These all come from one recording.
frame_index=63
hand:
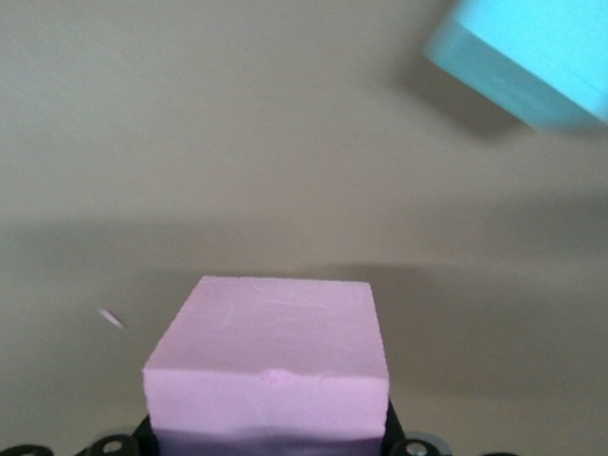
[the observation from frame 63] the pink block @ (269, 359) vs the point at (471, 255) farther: the point at (471, 255)
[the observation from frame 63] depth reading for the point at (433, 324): 24.0 centimeters
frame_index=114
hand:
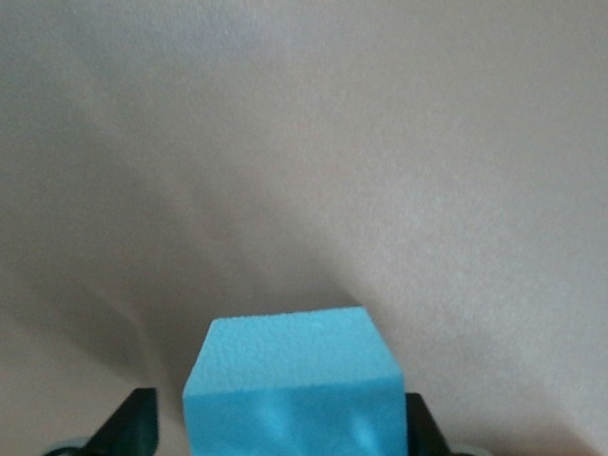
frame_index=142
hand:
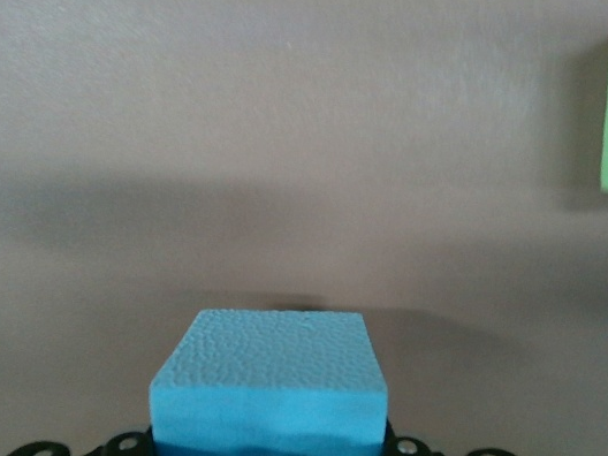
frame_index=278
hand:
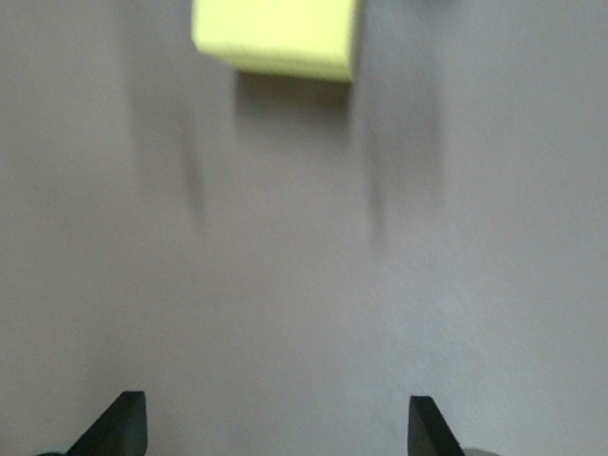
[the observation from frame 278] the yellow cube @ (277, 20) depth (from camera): 16.7 centimeters
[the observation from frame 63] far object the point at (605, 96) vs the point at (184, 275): the point at (184, 275)
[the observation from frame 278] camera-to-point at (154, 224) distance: 25.4 centimeters
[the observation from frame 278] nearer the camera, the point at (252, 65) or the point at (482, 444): the point at (252, 65)
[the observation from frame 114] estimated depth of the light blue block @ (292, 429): 11.6 centimeters
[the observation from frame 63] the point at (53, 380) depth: 26.2 centimeters
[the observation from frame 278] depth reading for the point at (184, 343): 26.7 centimeters
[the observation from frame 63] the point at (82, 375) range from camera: 26.0 centimeters
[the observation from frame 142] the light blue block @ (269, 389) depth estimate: 10.8 centimeters
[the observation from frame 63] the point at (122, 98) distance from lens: 22.9 centimeters
